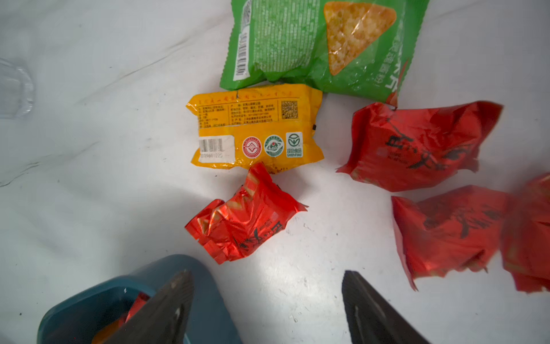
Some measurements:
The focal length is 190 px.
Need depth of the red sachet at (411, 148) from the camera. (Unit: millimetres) approximately 109 mm
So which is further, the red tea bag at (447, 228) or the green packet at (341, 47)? the green packet
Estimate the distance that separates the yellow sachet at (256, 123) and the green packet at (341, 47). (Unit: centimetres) approximately 7.3 cm
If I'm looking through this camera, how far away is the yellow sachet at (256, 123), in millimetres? approximately 144 mm
